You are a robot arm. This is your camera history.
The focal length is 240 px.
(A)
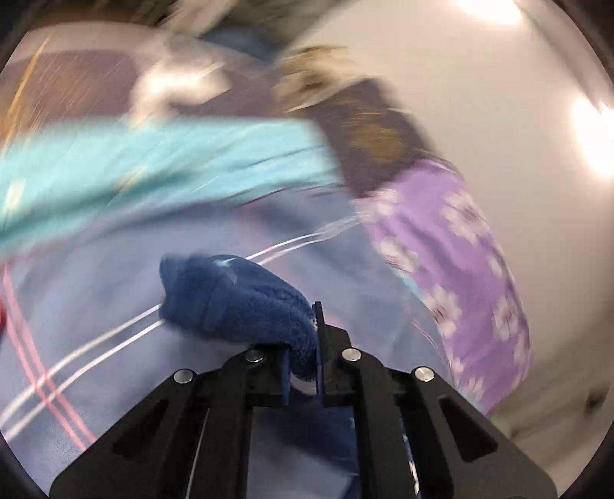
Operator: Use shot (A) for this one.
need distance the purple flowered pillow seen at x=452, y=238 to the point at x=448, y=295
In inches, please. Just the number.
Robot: 10.0
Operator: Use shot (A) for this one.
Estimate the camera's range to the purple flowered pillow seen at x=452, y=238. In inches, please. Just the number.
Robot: 35.5
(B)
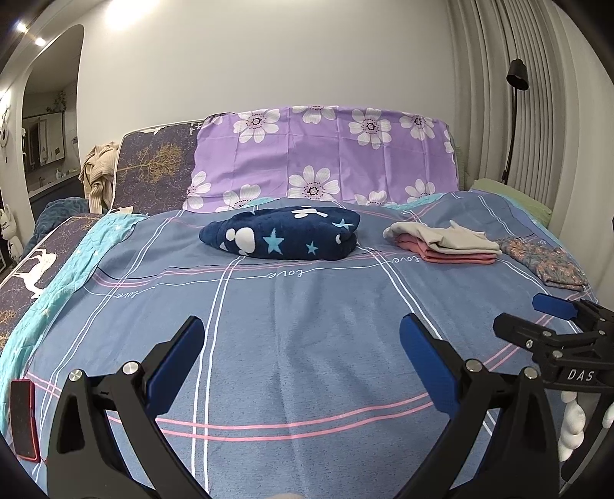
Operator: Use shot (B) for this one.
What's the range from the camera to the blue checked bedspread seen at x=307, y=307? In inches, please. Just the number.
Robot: 13.3
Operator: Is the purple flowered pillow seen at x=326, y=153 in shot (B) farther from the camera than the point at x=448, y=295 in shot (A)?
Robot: yes
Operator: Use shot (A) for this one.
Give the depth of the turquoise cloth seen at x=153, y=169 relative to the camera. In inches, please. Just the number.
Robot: 9.1
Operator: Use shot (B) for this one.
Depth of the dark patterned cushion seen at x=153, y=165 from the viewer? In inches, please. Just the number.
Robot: 40.9
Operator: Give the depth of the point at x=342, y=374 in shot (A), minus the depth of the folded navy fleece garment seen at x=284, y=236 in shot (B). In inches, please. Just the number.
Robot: -17.6
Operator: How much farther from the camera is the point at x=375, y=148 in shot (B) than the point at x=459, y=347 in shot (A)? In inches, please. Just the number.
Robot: 9.5
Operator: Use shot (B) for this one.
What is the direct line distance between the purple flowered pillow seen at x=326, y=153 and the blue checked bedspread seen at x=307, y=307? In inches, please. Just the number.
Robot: 37.7
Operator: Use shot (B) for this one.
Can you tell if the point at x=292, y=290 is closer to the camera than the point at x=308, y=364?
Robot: no
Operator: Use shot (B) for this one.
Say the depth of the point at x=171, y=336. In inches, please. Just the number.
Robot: 11.6
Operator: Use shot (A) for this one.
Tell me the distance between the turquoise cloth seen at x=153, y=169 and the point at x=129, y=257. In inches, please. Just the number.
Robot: 4.5
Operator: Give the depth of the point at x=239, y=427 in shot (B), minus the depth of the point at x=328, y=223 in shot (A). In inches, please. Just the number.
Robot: -13.6
